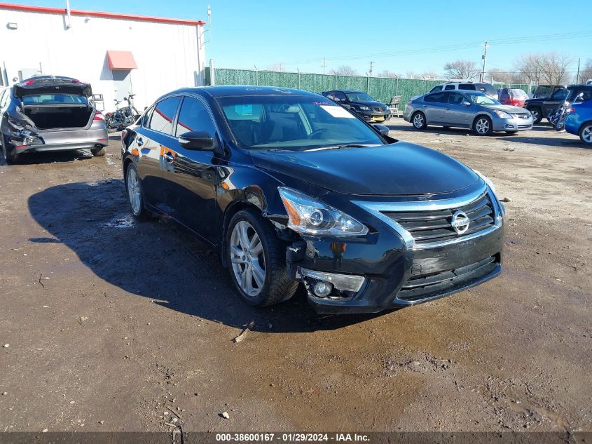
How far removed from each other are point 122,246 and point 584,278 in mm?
4541

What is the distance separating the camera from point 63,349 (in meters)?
3.10

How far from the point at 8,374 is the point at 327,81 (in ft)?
98.9

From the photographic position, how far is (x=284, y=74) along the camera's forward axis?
28969 millimetres

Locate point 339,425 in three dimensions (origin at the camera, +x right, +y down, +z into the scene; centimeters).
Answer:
(22, 104, 242)

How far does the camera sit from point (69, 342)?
318cm

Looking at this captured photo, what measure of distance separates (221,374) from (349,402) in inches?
31.0

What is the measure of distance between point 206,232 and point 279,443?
2196 mm

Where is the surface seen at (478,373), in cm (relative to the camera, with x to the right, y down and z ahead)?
(110, 92, 285)

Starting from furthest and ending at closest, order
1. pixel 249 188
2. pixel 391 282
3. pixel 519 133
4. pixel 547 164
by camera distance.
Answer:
pixel 519 133
pixel 547 164
pixel 249 188
pixel 391 282

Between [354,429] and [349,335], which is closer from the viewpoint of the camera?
[354,429]

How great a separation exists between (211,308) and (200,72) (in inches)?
951

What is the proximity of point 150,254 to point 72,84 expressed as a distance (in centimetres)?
780

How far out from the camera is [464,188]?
10.8ft

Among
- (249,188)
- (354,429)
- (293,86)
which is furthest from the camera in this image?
(293,86)

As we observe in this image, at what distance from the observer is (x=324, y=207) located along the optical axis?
2979 mm

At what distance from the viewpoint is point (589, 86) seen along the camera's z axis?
18.7 m

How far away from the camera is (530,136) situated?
674 inches

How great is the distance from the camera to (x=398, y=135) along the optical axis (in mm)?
17156

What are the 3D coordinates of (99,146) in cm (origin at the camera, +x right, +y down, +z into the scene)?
(-450, -173, 1077)

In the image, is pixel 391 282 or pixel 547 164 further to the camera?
pixel 547 164

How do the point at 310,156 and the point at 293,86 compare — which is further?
the point at 293,86

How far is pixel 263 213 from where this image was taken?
3.24 meters
